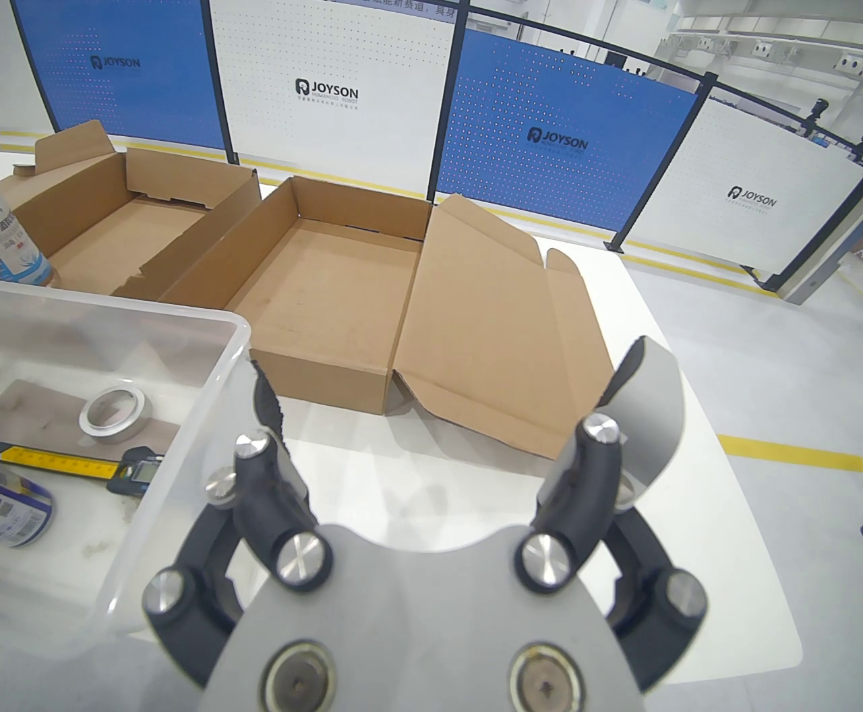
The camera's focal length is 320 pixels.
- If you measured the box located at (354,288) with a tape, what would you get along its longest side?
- 48.4 cm
